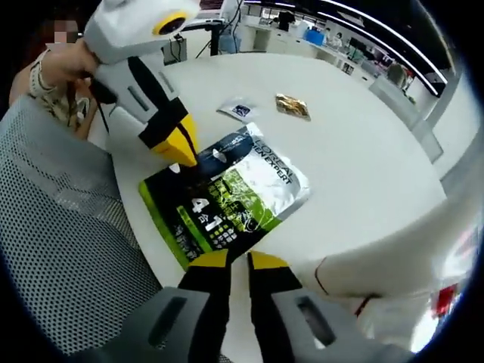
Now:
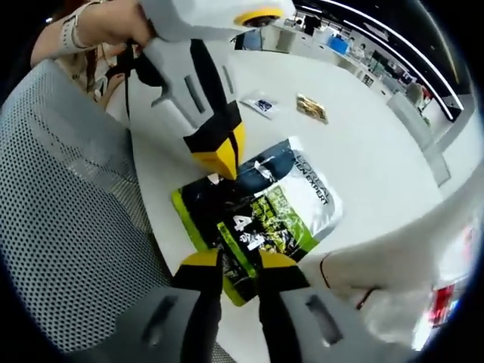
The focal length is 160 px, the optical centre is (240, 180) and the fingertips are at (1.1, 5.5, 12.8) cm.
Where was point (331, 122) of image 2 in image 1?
[313, 118]
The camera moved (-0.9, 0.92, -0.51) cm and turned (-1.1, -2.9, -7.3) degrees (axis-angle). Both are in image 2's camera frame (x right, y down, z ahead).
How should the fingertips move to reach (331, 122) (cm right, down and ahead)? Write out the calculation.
In image 1: (313, 118)
Lens distortion: too large to triangulate
Depth ≈ 24.7 cm
Right of the camera ≈ 17.0 cm
Down from the camera ≈ -10.9 cm
Offset = (right, down, depth) - fingertips = (17.0, -10.9, 24.7) - (1.1, 5.5, 12.8) = (15.9, -16.4, 11.9) cm
Between the fingers? no
